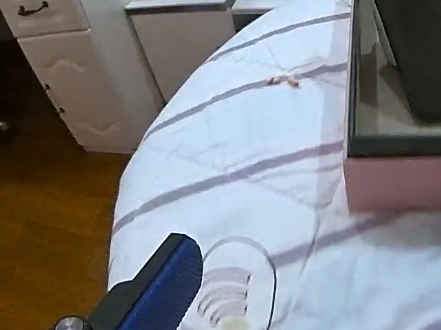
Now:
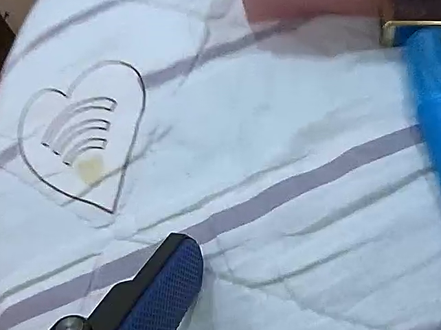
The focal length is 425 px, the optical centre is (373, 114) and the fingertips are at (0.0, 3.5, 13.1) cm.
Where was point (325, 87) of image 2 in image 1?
[415, 275]
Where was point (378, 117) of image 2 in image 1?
out of view
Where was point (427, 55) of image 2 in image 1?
out of view
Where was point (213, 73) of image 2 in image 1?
[330, 260]
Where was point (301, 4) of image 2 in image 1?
[395, 206]
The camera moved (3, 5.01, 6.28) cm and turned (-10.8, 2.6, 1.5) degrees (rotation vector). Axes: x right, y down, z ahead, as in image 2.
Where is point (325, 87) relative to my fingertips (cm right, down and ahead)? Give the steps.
Same point in image 1: (415, 275)
Lens distortion: too large to triangulate
Depth by eye ≈ 15.0 cm
Right of the camera = (x - centre x) * depth / focal length = (325 - 373) * 15.0 / 425 = -1.7 cm
Down from the camera = (y - centre y) * depth / focal length = (87 - 114) * 15.0 / 425 = -1.0 cm
Offset = (right, down, depth) - fingertips = (-1.7, -1.0, 15.0) - (0.0, 3.5, 13.1) = (-1.7, -4.5, 1.9) cm
Between the fingers? no
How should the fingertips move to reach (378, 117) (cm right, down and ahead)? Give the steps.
Same point in image 1: out of view, so can't triangulate
Depth by eye ≈ 14.3 cm
Right of the camera = (x - centre x) * depth / focal length = (378 - 373) * 14.3 / 425 = 0.2 cm
Down from the camera = (y - centre y) * depth / focal length = (117 - 114) * 14.3 / 425 = 0.1 cm
Offset = (right, down, depth) - fingertips = (0.2, 0.1, 14.3) - (0.0, 3.5, 13.1) = (0.2, -3.4, 1.2) cm
Between the fingers? no
